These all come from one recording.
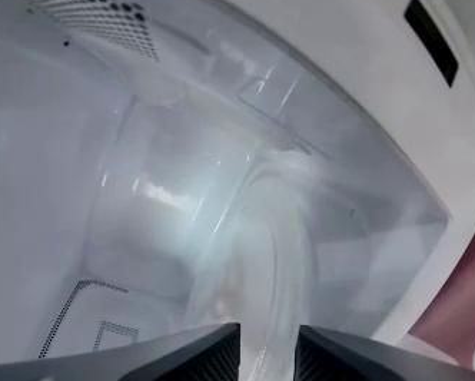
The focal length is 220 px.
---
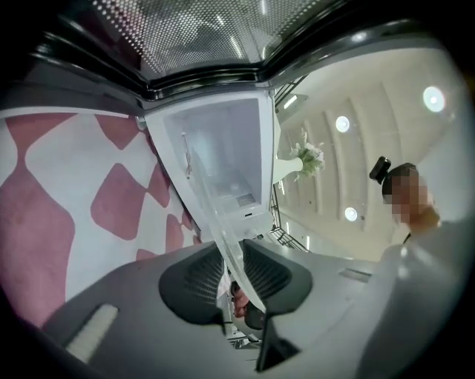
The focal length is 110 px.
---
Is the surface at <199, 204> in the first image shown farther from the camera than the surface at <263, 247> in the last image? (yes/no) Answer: Yes.
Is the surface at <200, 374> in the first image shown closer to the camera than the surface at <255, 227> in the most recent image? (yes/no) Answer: Yes.
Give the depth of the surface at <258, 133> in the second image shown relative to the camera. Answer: About 21.5cm.
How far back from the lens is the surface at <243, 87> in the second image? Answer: About 13.5cm.
